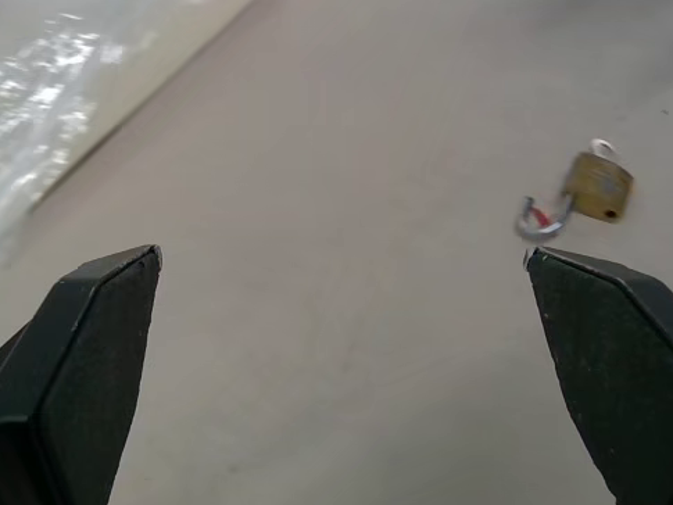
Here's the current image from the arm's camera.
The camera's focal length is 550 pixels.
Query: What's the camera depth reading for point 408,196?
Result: The distance between the lens and point 408,196 is 9.2 inches.
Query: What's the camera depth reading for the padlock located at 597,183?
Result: The distance between the lens and the padlock located at 597,183 is 8.8 inches.
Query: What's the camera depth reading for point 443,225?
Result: The distance between the lens and point 443,225 is 8.8 inches.
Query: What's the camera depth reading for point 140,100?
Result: The distance between the lens and point 140,100 is 11.1 inches.
